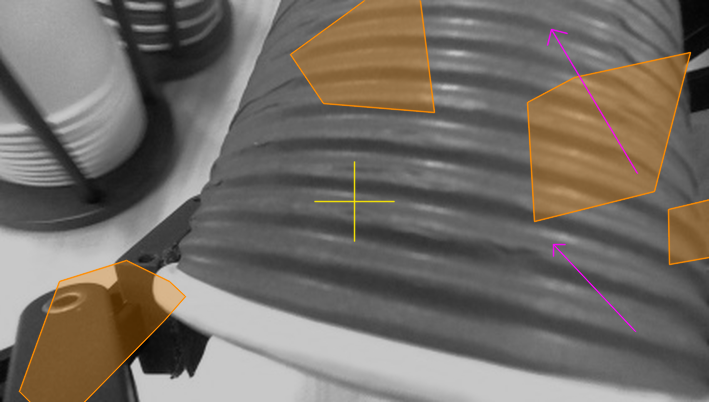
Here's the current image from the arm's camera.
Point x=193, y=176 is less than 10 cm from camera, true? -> No
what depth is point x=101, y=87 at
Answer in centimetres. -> 15
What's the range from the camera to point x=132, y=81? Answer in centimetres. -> 18
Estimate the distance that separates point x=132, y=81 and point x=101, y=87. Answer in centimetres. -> 3
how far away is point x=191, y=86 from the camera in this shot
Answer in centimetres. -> 23
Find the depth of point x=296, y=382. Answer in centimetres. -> 17
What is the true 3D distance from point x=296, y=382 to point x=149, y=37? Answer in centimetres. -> 21
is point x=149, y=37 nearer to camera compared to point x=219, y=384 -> No
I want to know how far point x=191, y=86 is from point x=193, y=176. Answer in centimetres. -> 7
